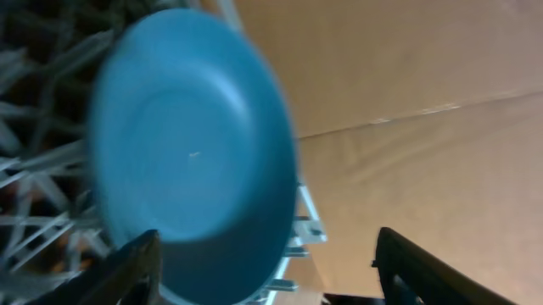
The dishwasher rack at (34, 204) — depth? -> about 19.8 cm
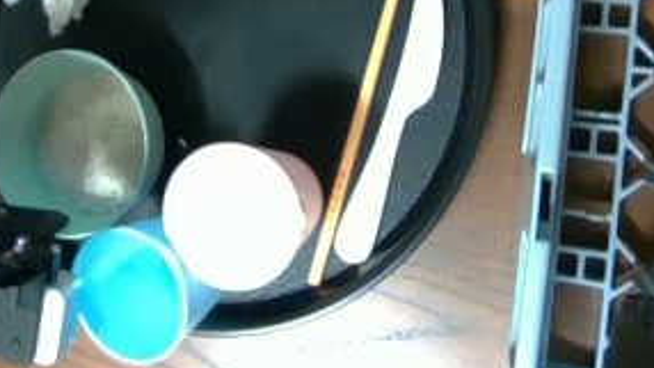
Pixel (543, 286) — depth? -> about 38.2 cm
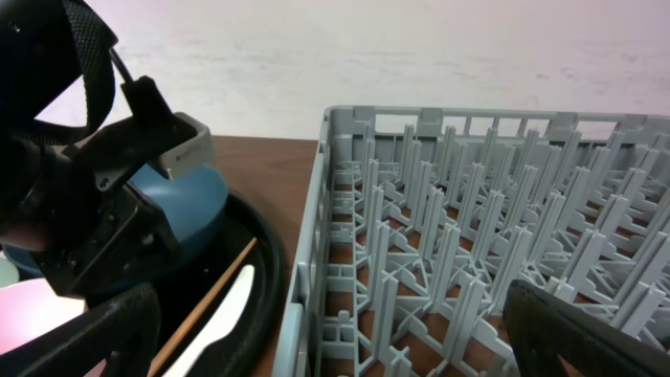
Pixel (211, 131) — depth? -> about 63.9 cm
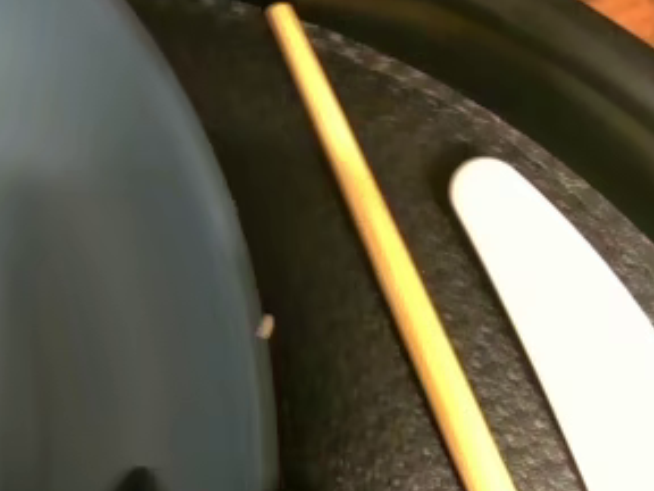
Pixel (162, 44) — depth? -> about 14.1 cm
